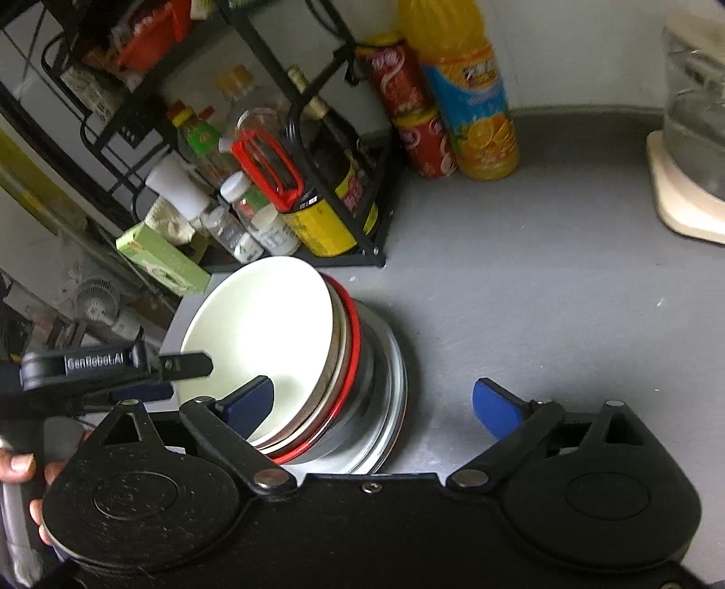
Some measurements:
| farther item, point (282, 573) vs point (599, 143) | point (599, 143) |
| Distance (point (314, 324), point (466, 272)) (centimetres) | 18.2 |
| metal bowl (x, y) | (367, 357) |
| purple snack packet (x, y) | Purple snack packet not visible |
